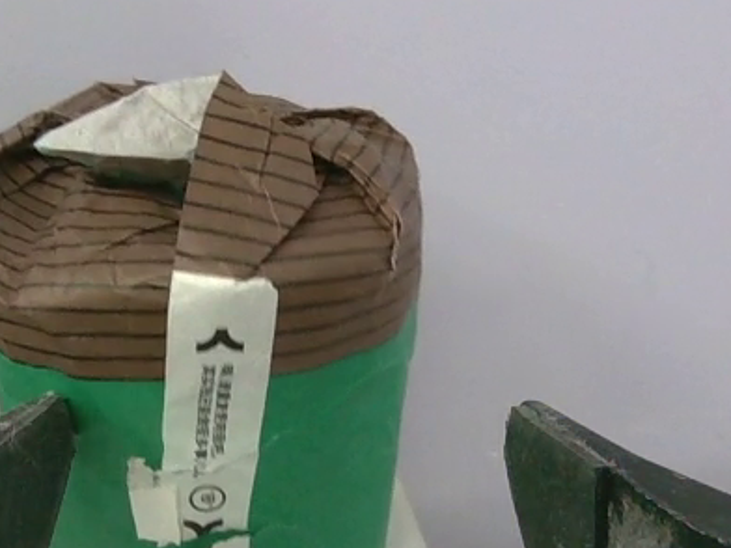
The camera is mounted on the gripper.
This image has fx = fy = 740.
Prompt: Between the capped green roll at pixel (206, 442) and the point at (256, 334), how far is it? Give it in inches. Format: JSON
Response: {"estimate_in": 1.1}

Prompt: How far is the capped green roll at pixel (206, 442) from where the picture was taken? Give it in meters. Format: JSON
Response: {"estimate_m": 0.141}

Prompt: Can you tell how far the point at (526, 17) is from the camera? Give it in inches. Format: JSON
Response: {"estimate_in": 10.6}

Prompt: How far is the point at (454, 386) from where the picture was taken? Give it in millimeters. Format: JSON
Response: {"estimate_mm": 356}

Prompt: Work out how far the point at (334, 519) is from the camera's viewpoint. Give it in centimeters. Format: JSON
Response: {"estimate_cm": 16.9}

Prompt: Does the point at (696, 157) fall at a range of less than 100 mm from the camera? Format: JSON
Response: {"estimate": false}

